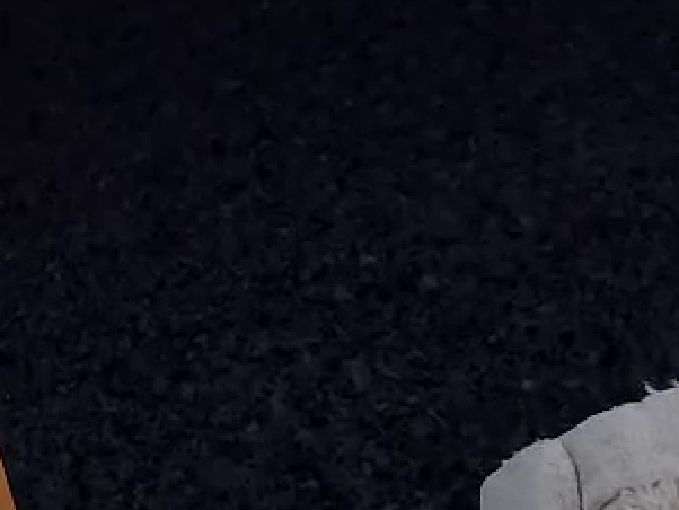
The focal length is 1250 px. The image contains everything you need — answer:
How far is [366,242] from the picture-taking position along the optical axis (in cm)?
19.4

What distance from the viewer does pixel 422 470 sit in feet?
0.570

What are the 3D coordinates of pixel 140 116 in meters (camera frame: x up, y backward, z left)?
(0.024, -0.214, 0.035)

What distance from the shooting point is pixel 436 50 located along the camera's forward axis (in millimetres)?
212

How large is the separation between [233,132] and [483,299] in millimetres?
53

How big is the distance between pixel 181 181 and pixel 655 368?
3.26 inches

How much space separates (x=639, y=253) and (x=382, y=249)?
40 millimetres

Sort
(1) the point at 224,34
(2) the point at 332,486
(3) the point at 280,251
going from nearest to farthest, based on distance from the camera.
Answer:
(2) the point at 332,486 < (3) the point at 280,251 < (1) the point at 224,34

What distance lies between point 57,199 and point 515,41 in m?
0.083

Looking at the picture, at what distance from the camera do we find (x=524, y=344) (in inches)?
7.15

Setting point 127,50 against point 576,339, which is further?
point 127,50

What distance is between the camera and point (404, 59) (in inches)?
8.33

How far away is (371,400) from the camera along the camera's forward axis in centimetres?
18.1

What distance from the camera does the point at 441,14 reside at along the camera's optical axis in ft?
0.707

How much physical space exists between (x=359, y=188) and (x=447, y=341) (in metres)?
0.031

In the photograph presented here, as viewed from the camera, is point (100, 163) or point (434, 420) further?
point (100, 163)

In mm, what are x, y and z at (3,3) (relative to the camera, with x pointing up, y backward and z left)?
(49, -235, 68)

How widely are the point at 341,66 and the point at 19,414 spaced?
3.19 inches

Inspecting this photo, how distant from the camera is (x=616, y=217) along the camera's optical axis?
190 mm

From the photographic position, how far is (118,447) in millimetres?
182

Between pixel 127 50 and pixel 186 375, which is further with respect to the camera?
pixel 127 50

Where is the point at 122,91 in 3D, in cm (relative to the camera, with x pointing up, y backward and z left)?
(2.9, -21.7, 3.9)

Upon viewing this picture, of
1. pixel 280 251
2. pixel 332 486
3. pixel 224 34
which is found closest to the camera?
pixel 332 486
